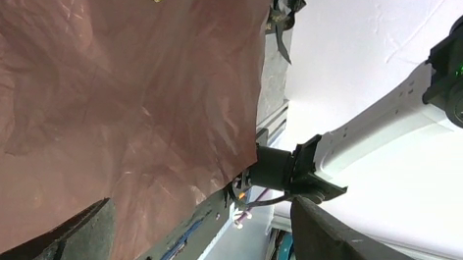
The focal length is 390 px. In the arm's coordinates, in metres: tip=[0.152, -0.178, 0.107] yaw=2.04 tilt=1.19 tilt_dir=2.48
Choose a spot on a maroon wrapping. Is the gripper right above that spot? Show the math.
Maroon wrapping: pixel (50, 91)
Where the gripper would land: (12, 153)
Gap right in the picture: about 0.031 m
Gap up in the picture: about 0.022 m
Picture right, in the arm's axes = (cos(yaw), sin(yaw)) = (cos(2.04), sin(2.04)) = (-0.452, 0.892)
Picture up, in the arm's axes = (-sin(yaw), cos(yaw)) = (-0.892, -0.452)
Move = gap right * picture right + gap up * picture up = 0.031 * (-0.452, 0.892) + 0.022 * (-0.892, -0.452) = (-0.034, 0.018) m
Target = tip + move = (0.152, -0.178) + (-0.034, 0.018) = (0.118, -0.160) m
Length of the move = sqrt((-0.034)^2 + 0.018^2) = 0.038 m
Lined up (within 0.02 m)? 0.038 >= 0.02, so no
